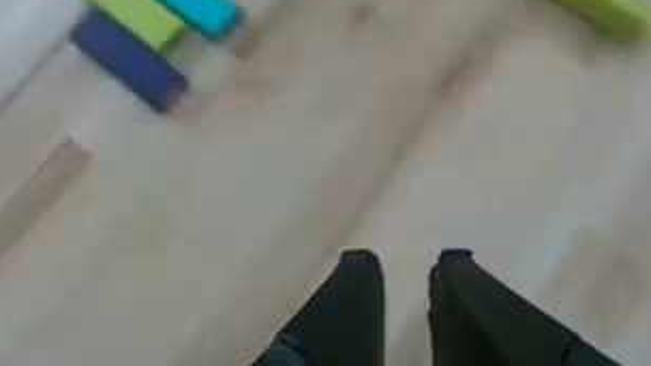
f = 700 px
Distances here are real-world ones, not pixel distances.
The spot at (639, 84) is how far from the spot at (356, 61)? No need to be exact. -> approximately 16 centimetres
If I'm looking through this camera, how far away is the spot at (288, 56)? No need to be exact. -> approximately 41 centimetres
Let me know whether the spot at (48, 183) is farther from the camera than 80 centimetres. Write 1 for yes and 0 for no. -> 0
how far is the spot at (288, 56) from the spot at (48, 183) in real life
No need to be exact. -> approximately 16 centimetres
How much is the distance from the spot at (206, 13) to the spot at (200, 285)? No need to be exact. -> approximately 16 centimetres
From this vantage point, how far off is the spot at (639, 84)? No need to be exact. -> approximately 38 centimetres
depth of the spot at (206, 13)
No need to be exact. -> approximately 40 centimetres
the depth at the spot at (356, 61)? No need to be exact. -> approximately 40 centimetres
